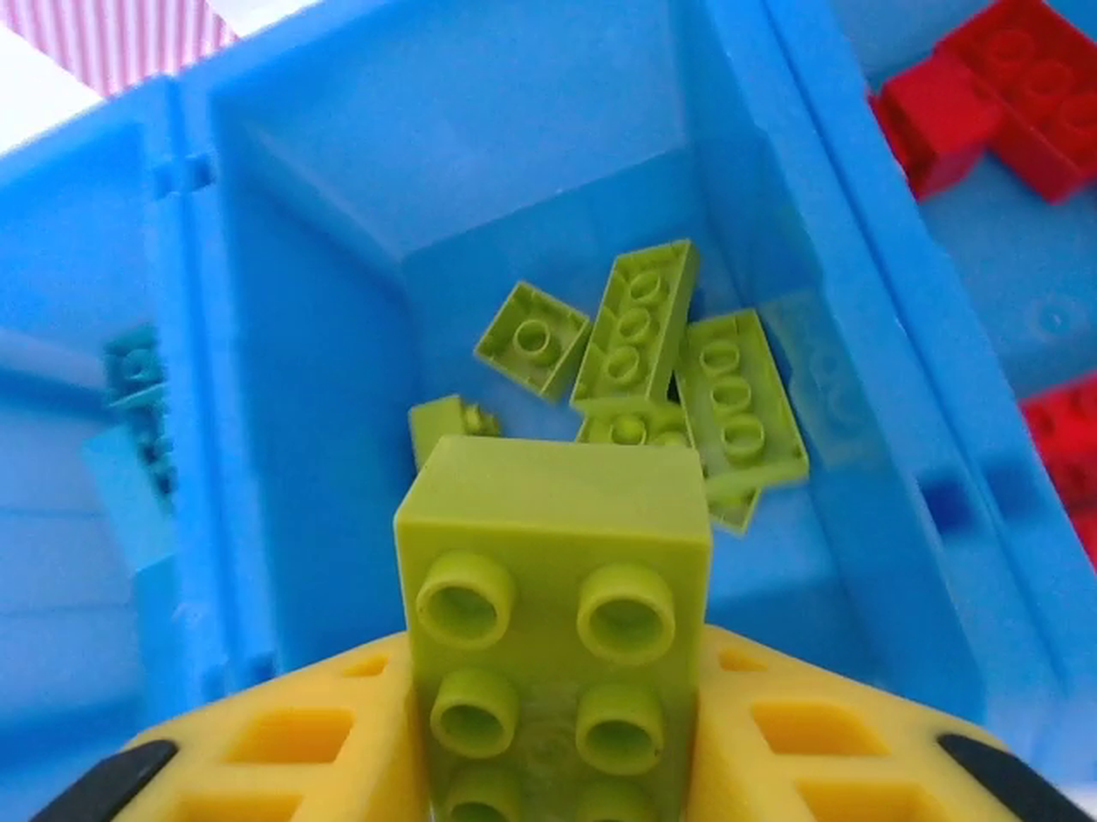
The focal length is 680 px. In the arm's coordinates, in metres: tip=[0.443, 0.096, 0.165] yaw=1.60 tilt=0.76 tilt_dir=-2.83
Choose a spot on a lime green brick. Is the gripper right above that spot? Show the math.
Lime green brick: pixel (557, 617)
Where the gripper would land: (551, 667)
Gap right in the image ≈ 0.007 m
Gap up in the image ≈ 0.007 m
Image right, in the arm's axes = (cos(yaw), sin(yaw)) = (cos(1.60), sin(1.60)) = (-0.029, 1.000)
Image up, in the arm's axes = (-sin(yaw), cos(yaw)) = (-1.000, -0.029)
Move = gap right * image right + gap up * image up = 0.007 * (-0.029, 1.000) + 0.007 * (-1.000, -0.029) = (-0.007, 0.007) m
New position = tip + move = (0.443, 0.096) + (-0.007, 0.007) = (0.436, 0.103) m
Distance to move = sqrt((-0.007)^2 + 0.007^2) = 0.010 m
Lined up (within 0.02 m)? 0.010 < 0.02, so yes
